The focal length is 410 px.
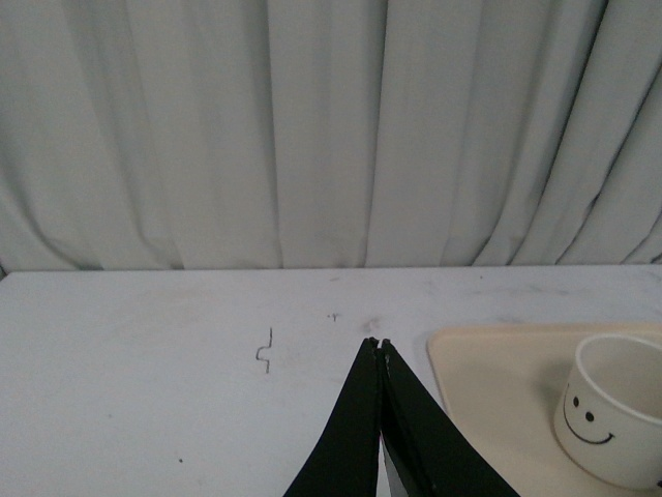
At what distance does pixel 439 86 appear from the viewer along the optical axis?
45.2 centimetres

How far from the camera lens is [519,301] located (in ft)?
1.790

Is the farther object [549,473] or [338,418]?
[549,473]

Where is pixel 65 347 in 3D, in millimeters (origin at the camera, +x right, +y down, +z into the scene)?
(-304, 106, 469)

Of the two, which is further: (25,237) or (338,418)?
(25,237)

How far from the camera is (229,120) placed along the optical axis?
0.469 metres

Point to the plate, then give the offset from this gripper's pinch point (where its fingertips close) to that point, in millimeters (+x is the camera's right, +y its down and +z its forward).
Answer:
(486, 382), offset (152, 110, 321)

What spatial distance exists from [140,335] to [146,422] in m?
0.131

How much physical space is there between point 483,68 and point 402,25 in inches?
4.26

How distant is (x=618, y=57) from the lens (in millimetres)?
439

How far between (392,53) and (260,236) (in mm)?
284

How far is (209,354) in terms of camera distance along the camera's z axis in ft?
1.510

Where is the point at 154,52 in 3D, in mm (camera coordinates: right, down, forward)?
(-181, -208, 421)

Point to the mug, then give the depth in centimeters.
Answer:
(614, 424), 29.8 centimeters

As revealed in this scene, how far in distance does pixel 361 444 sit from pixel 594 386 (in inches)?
12.40

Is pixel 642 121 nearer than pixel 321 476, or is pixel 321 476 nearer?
pixel 321 476

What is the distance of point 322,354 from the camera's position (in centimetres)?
46.0

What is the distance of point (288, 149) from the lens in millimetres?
489

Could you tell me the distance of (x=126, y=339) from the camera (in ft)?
1.575
